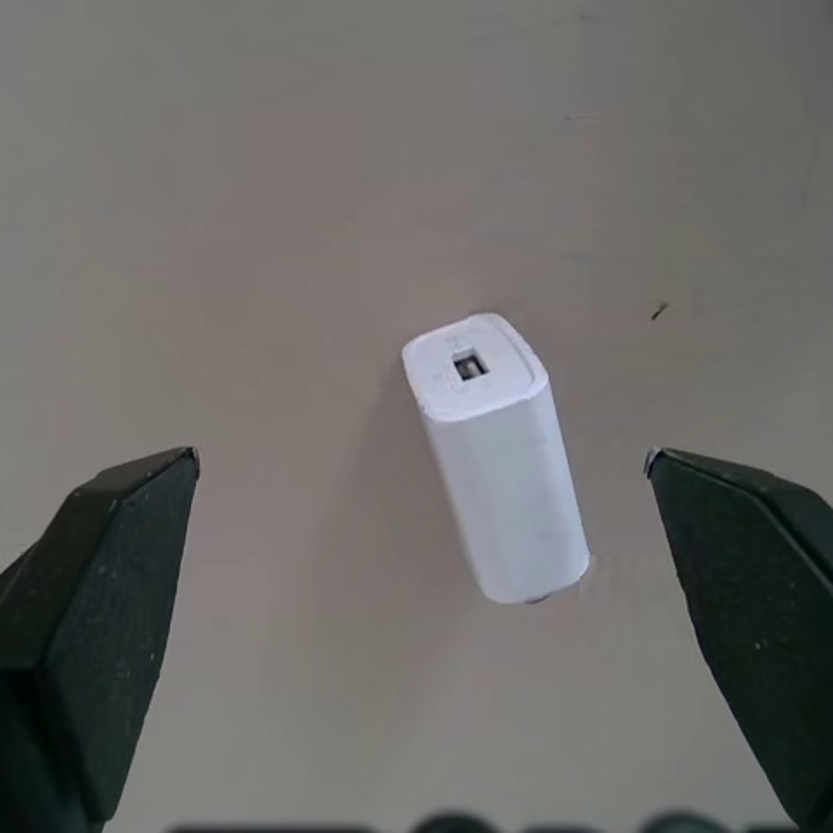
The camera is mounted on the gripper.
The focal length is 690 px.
From one end to the other, the white charger is roughly 5.8 cm.
Measured across, the white charger comes to 2.2 cm.
